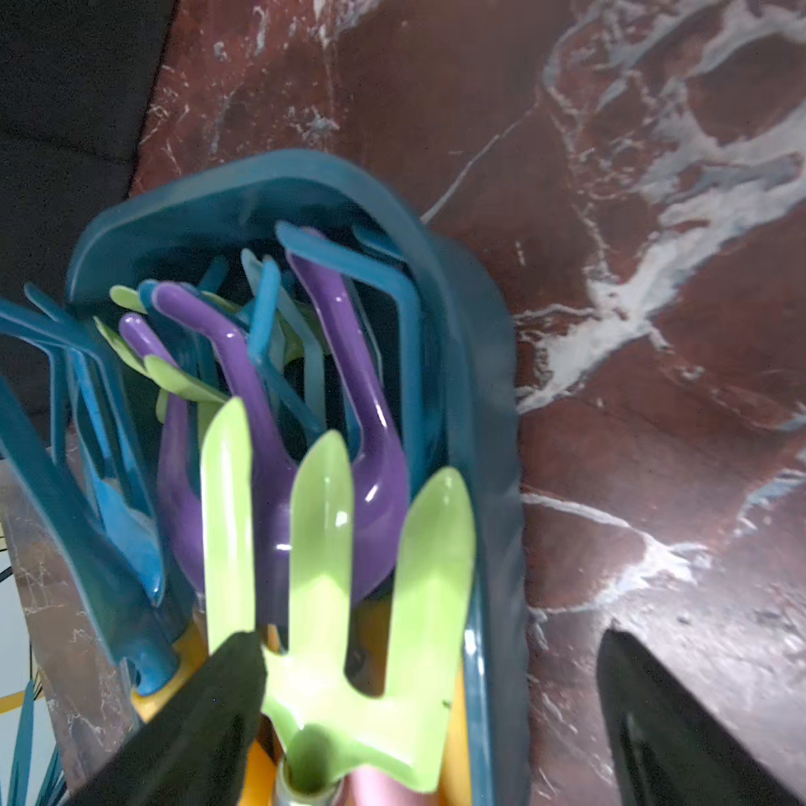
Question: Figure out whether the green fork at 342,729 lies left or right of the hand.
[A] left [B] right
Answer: [A]

